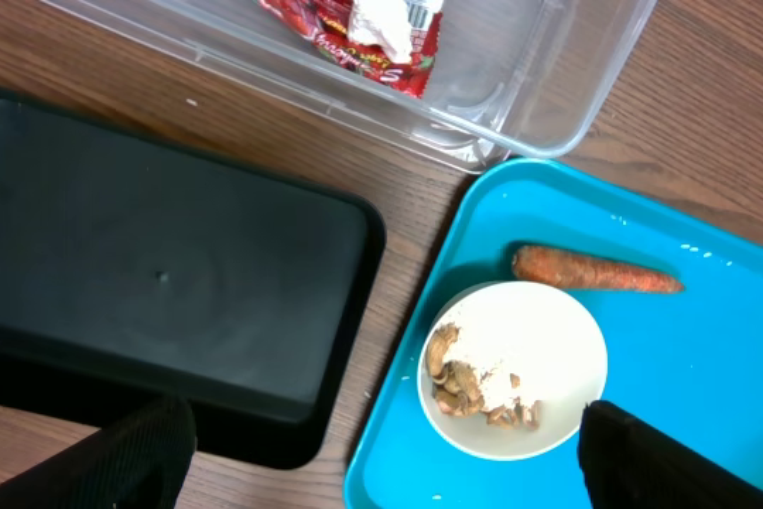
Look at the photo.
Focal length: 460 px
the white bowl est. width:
0.119 meters
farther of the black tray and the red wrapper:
the black tray
